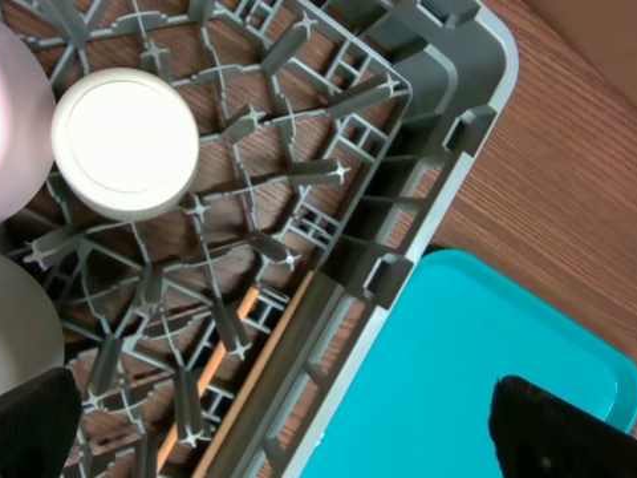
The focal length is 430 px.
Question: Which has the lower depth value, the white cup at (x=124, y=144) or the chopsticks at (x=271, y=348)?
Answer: the white cup

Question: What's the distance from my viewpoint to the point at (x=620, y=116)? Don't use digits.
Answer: forty-one centimetres

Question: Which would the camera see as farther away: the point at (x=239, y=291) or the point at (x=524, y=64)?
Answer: the point at (x=524, y=64)

